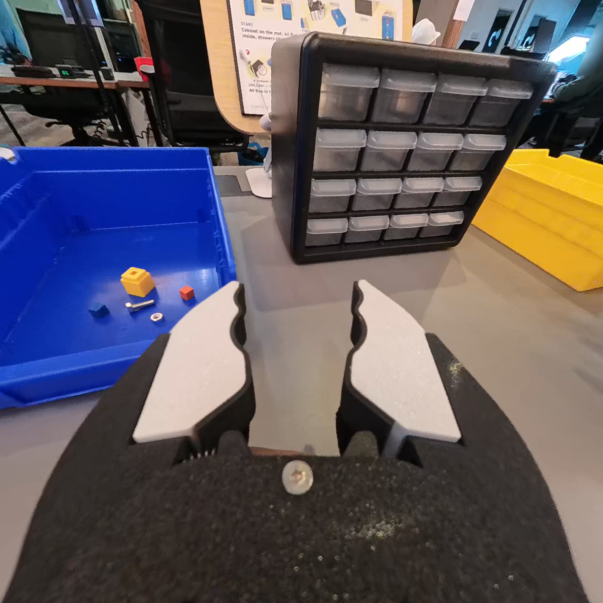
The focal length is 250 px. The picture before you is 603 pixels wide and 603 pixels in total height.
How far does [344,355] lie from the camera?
241mm

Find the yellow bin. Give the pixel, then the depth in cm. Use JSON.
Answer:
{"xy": [551, 222], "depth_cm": 35.0}

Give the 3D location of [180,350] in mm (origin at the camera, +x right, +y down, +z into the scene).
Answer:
(-40, 16, 83)

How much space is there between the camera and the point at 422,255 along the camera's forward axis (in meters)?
0.381

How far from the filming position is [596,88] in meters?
2.269

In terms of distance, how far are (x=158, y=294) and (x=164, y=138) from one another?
100.37 inches

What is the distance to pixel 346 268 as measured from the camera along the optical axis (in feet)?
1.126

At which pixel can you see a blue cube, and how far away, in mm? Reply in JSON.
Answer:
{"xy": [98, 309], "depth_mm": 242}

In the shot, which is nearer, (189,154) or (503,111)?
(503,111)

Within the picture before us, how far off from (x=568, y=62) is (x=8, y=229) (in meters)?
5.135

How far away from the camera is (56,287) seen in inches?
10.80

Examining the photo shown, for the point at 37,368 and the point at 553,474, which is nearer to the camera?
the point at 37,368

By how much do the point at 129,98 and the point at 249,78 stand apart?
105.24 inches

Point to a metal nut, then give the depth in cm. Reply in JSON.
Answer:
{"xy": [156, 317], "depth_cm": 25.1}

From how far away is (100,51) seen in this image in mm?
4218

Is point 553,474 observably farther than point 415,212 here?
No

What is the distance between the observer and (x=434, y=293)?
31.8 centimetres

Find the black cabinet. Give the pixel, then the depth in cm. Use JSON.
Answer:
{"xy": [404, 49], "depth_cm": 21.1}

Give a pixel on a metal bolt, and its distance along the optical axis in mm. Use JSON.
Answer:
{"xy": [140, 305], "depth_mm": 255}

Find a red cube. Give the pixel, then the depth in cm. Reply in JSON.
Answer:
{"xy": [187, 292], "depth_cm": 26.7}

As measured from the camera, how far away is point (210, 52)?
13.84 inches

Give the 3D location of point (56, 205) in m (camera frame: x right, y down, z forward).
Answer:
(-0.318, -0.124, 0.328)

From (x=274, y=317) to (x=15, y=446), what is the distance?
0.208 m
